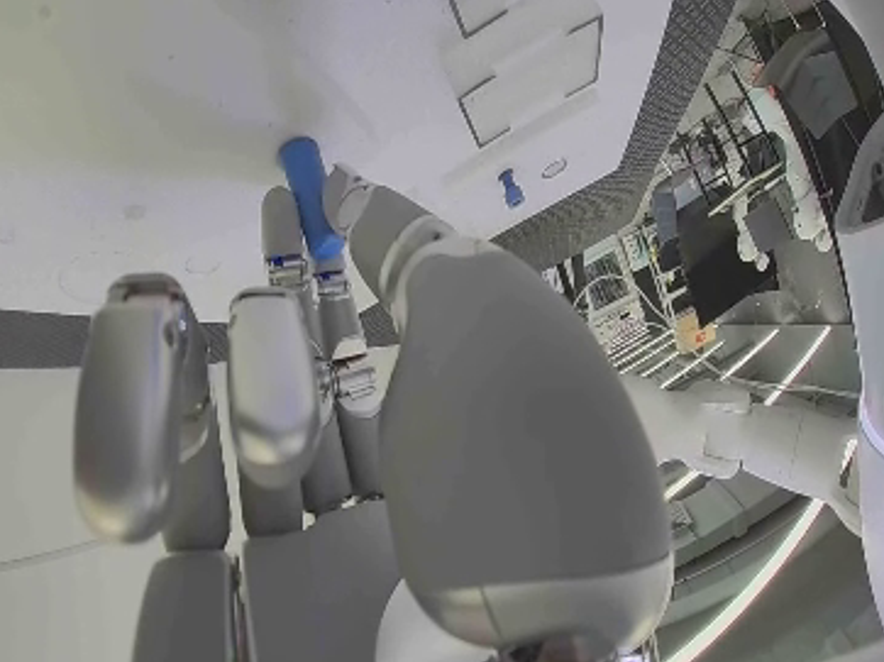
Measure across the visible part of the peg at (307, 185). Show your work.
True size ≈ 4.7 cm
Edge pixels: (294, 137), (327, 260)
Size in pixels = √((327 - 294)² + (260 - 137)²) = 127 px
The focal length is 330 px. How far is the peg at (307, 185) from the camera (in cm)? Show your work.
Distance from the camera = focal length × true size / size in pixels = 330 × 4.7 / 127 = 12.2 cm
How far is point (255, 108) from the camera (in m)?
0.111
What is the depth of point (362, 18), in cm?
9.7
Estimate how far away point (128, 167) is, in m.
0.100
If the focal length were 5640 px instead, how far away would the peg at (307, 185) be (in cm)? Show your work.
Distance from the camera = focal length × true size / size in pixels = 5640 × 4.7 / 127 = 208.7 cm
